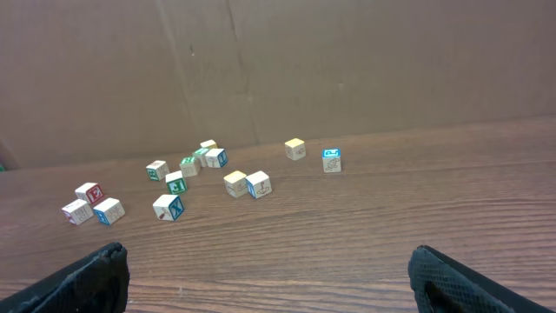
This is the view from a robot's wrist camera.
Question: is the gripper right of the small letter cube at pixel (234, 181)
Answer: Yep

Question: What's the forward offset of the small letter cube at pixel (234, 181) from the fingertips along the tool axis in millimeters?
Answer: Approx. 332 mm

